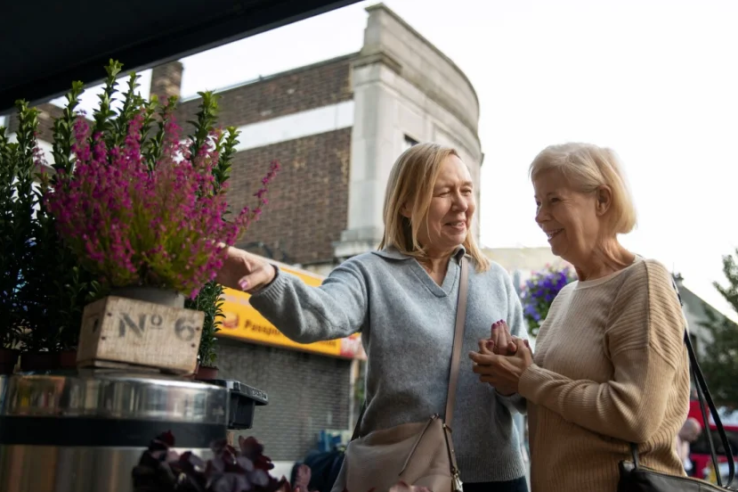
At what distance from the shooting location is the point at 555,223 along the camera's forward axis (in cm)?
190

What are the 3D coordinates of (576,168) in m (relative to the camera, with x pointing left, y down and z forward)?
(-0.55, -0.21, 1.88)

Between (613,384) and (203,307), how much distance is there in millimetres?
1148

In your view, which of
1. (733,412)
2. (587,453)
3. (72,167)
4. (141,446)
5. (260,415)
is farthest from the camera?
(733,412)

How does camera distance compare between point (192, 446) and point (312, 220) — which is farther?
point (312, 220)

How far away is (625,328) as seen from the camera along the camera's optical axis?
167cm

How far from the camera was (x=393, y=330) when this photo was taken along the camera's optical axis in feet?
6.60

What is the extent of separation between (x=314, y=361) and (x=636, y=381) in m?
10.7

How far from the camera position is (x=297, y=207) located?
13.4m

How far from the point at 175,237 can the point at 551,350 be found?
103 centimetres

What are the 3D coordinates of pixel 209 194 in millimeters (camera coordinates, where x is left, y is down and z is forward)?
(367, -118, 1647)

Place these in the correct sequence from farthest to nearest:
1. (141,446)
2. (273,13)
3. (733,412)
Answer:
1. (733,412)
2. (273,13)
3. (141,446)

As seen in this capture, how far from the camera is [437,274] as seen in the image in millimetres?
2187

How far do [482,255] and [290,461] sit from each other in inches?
387

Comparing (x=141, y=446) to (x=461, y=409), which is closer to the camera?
(x=141, y=446)

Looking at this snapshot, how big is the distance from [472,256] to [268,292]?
2.71 ft

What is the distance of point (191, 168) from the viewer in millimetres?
1503

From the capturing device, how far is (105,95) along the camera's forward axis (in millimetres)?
2077

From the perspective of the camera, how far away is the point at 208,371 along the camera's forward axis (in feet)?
6.38

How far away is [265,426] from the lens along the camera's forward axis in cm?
1084

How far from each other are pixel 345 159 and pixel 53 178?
1116cm

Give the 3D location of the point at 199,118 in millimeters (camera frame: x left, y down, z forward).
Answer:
(495, -371, 2095)
